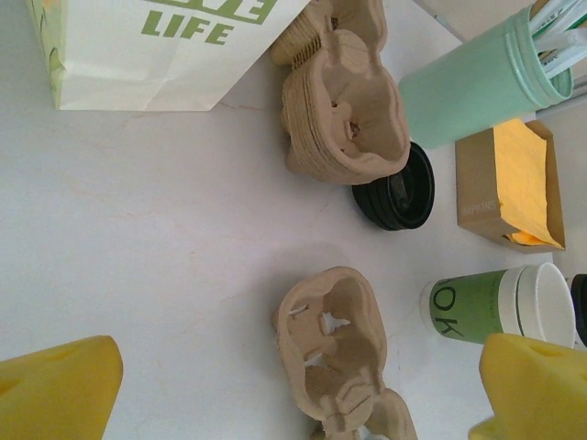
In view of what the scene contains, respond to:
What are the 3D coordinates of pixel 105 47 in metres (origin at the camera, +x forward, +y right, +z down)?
(0.181, -0.095, -0.087)

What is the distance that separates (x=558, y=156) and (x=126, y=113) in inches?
33.36

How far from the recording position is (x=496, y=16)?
59.6cm

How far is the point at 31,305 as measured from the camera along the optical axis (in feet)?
0.683

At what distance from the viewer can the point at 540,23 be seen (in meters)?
0.343

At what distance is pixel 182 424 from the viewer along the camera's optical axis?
0.244m

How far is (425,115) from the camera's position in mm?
436

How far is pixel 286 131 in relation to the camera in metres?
0.333

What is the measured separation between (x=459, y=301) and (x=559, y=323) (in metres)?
0.093

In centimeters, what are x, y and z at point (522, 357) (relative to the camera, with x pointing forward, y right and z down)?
(7.8, 5.0, 3.0)

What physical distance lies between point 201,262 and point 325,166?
11.9 cm

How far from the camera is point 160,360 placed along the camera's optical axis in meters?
0.244

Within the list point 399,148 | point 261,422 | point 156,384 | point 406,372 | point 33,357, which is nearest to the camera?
point 33,357

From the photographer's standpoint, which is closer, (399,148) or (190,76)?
(190,76)

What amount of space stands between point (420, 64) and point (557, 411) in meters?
0.527

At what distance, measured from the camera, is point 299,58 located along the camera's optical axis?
0.987 ft

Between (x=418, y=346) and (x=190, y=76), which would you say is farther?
(x=418, y=346)
